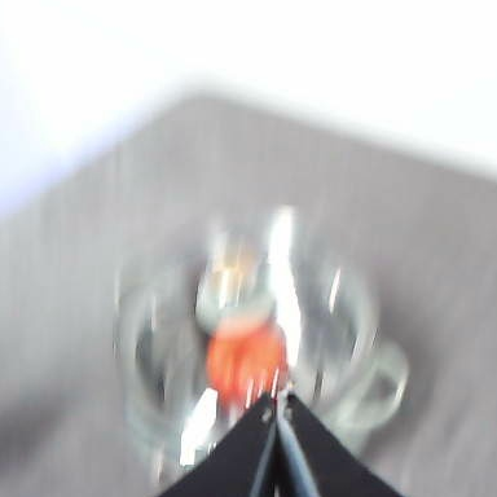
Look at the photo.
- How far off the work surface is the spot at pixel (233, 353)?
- approx. 10.2 cm
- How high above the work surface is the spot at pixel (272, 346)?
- approx. 10.0 cm
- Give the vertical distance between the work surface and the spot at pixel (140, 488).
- approx. 0.0 cm
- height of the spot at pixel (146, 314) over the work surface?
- approx. 11.6 cm
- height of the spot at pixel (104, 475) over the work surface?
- approx. 0.0 cm
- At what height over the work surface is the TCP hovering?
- approx. 41.8 cm
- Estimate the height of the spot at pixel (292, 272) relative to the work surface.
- approx. 10.5 cm
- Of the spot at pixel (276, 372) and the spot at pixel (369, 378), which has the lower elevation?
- the spot at pixel (276, 372)
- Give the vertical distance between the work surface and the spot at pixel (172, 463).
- approx. 9.8 cm
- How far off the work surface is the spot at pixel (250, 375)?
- approx. 9.6 cm
